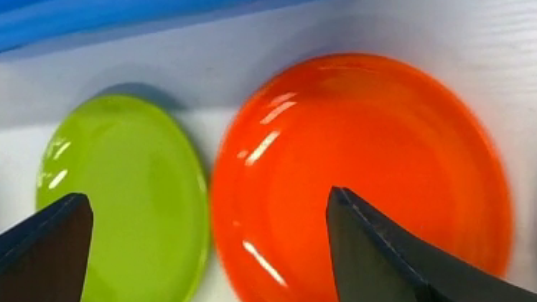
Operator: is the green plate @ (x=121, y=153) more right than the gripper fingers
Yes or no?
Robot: no
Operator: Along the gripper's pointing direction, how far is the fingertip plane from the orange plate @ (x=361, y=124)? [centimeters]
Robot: 9.7 cm or so.
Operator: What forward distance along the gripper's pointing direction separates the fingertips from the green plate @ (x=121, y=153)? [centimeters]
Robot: I'd say 14.3 cm.
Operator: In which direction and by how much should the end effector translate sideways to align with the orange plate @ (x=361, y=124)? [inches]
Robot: From here, 2.7 in to the right.
